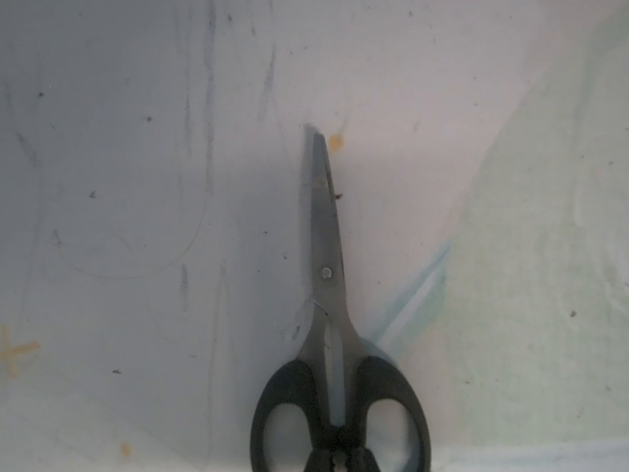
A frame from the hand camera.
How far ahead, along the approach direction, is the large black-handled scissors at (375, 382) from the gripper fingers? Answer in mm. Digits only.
10

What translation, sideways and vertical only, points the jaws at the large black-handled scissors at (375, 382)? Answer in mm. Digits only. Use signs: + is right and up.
(+11, +17)

